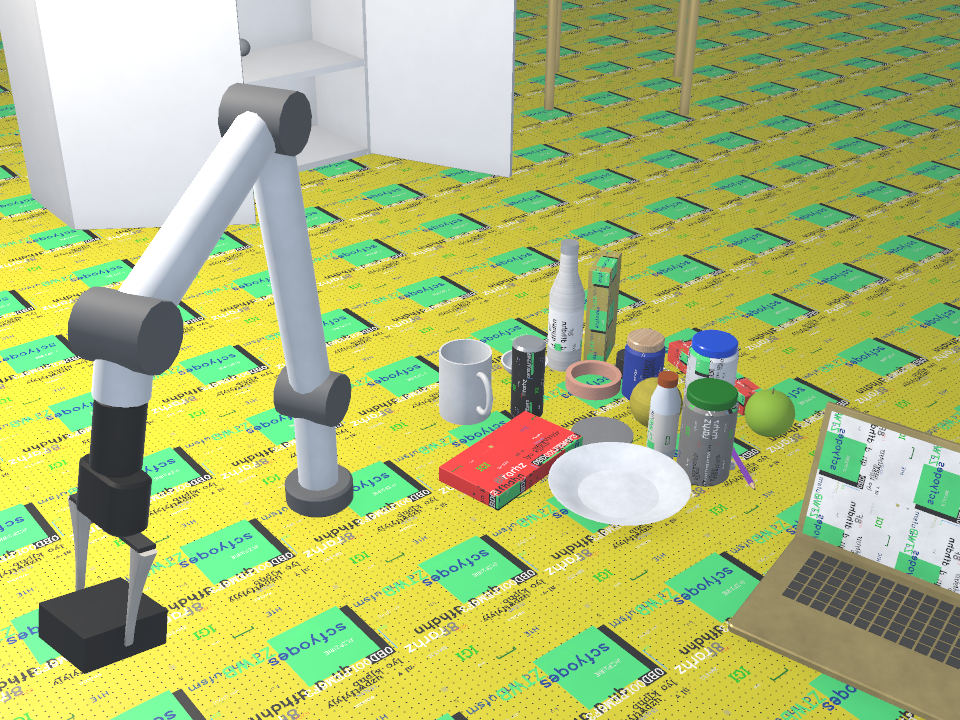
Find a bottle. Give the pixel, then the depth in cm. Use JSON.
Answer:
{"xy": [664, 415], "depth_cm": 175.7}

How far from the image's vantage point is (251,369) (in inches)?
79.74

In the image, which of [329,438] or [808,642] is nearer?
[808,642]

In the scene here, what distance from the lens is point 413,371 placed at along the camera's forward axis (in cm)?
202.5

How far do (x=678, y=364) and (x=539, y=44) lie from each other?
217.7 cm

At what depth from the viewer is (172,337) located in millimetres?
1155

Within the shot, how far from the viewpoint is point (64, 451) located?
70.92 inches

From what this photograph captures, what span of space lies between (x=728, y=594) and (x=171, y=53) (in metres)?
1.572

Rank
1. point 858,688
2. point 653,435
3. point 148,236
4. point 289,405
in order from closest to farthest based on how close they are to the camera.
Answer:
point 858,688, point 289,405, point 653,435, point 148,236

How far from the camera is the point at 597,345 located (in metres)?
2.025

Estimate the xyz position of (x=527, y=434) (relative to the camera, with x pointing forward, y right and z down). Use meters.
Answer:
(1.809, 0.073, 0.115)

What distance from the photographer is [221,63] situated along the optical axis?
2391 millimetres

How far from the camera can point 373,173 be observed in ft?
9.376

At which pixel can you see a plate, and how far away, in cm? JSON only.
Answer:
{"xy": [619, 483], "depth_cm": 173.7}

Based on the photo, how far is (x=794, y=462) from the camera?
179.7 centimetres

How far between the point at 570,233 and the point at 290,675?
1.394 m

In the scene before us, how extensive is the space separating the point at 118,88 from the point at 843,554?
66.43 inches

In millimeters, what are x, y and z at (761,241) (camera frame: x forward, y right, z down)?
(2526, 608, -256)

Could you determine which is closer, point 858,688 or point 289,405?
point 858,688
